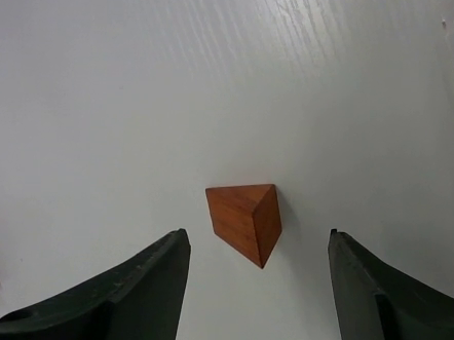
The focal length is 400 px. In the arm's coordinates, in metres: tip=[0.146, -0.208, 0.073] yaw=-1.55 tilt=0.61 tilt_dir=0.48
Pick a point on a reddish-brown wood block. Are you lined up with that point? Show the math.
Reddish-brown wood block: pixel (244, 212)
Going straight down, the gripper lands at: (301, 184)
Gap right in the picture ≈ -0.019 m
Gap up in the picture ≈ -0.004 m
Picture right, in the arm's axes = (cos(yaw), sin(yaw)) = (cos(-1.55), sin(-1.55)) = (0.021, -1.000)
Picture up, in the arm's axes = (-sin(yaw), cos(yaw)) = (1.000, 0.021)
Move = gap right × picture right + gap up × picture up = -0.019 × (0.021, -1.000) + (-0.004) × (1.000, 0.021) = (-0.004, 0.019) m
Target = tip + move = (0.146, -0.208) + (-0.004, 0.019) = (0.142, -0.189) m
Distance to move = √((-0.004)² + 0.019²) = 0.019 m
Lined up (within 0.02 m)? 0.019 < 0.02, so yes
